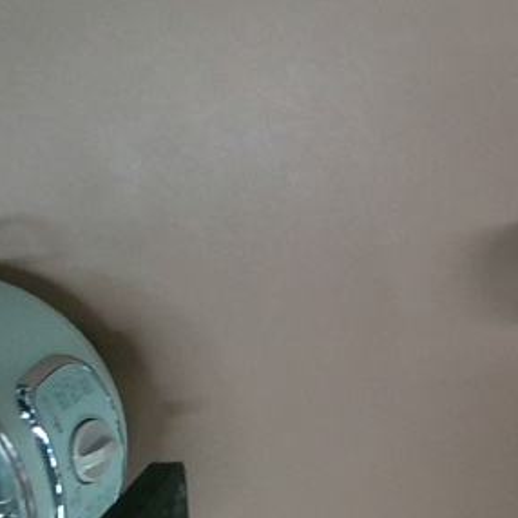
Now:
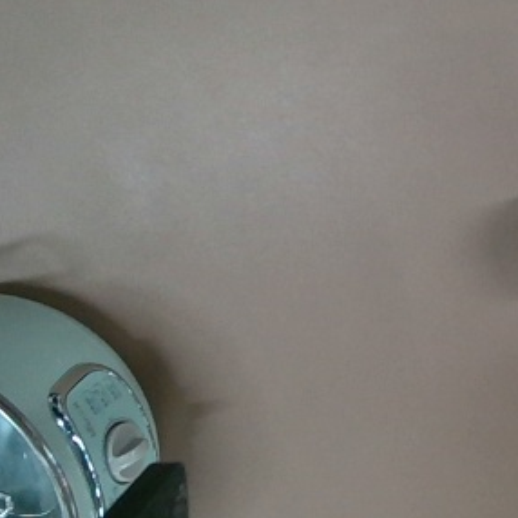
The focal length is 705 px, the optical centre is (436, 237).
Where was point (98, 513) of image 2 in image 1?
[58, 513]
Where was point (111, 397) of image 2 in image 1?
[82, 392]
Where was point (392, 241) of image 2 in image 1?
[386, 255]
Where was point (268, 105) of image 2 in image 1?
[272, 104]
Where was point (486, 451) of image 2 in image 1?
[463, 477]
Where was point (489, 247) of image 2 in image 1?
[486, 269]
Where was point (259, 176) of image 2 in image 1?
[256, 175]
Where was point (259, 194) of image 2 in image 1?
[254, 194]
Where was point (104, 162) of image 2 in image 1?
[96, 146]
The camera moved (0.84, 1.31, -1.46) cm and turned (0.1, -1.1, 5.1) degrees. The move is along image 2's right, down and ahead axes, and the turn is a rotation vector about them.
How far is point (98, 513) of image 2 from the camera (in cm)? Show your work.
Same point in image 1: (58, 513)
Lens distortion: too large to triangulate
Depth by eye ≈ 44.6 cm
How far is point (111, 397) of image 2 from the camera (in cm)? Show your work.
Same point in image 1: (82, 392)
Lens distortion: small
Corrected for the turn = (82, 392) rotated by (-0.1, 1.1, -5.1) degrees = (114, 422)
Parallax in y = 422 - 397 = 25 px
Pixels from centre = 422 - 237 = 185 px
Depth = (focal length * move down - pixels from centre * move ahead) / parallax = (705 * 1.31 - 185 * (-1.46)) / 25 = (923.55 - (-270.1)) / 25 = 1193.65 / 25 = 47.7 cm
